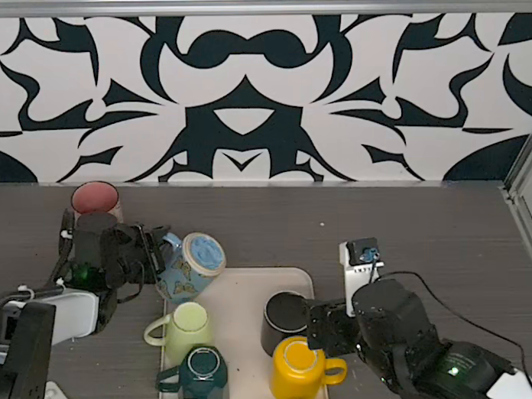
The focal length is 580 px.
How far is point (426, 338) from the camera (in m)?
0.599
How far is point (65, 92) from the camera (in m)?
1.115
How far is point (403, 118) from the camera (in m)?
1.156
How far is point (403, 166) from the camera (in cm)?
125.0
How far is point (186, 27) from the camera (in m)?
1.012
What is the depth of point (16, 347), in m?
0.546
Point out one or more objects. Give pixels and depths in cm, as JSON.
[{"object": "dark green mug", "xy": [202, 374], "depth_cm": 83.7}]
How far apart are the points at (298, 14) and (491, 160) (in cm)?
54.6
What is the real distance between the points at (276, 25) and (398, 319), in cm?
63.6
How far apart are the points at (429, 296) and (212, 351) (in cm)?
32.1
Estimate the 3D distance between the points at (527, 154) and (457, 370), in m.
0.812
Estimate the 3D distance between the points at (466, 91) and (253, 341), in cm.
63.0
